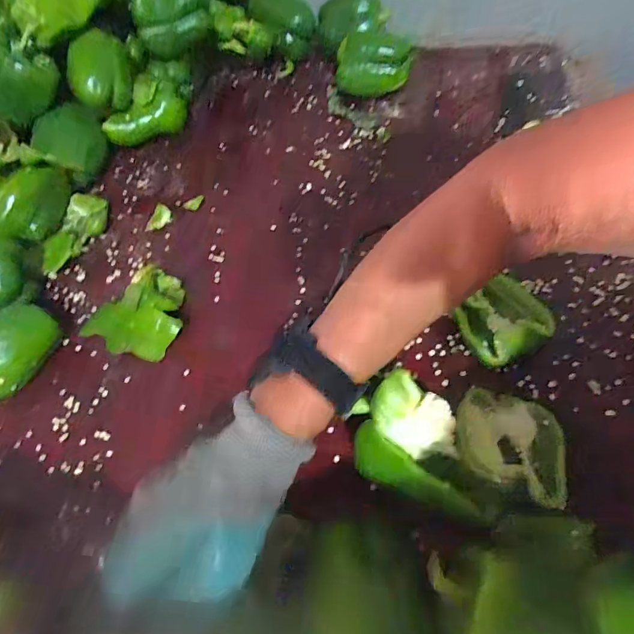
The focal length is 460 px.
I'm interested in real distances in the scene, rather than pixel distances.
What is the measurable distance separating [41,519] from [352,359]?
0.263 metres

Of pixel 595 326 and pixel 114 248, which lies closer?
pixel 595 326

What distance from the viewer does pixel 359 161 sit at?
0.562 meters

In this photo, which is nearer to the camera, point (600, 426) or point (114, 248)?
point (600, 426)

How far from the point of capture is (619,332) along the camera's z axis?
396 millimetres

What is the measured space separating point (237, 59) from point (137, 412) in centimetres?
49.3

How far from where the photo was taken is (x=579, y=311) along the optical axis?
0.408m

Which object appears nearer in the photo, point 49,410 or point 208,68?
point 49,410

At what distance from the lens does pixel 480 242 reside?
0.892 ft

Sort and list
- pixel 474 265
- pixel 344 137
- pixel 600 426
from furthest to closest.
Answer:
pixel 344 137 > pixel 600 426 > pixel 474 265

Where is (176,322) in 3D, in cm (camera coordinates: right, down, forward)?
(-12.5, 0.5, 41.2)

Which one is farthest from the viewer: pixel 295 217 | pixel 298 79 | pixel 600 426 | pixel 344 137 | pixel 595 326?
pixel 298 79

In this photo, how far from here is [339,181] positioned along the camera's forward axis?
1.754ft

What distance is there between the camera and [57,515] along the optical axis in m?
0.341

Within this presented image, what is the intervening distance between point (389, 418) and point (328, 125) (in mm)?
431

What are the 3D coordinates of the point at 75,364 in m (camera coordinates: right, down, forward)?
(-0.225, 0.044, 0.430)

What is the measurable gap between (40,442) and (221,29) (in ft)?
1.716

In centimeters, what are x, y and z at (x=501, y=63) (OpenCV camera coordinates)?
(23.1, -31.8, 58.0)

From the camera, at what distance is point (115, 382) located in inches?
16.26

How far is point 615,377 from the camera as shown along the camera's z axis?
376mm

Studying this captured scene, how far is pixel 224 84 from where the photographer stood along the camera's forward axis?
63.3cm

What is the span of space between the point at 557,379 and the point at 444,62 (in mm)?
478

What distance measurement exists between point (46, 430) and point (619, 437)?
0.463m
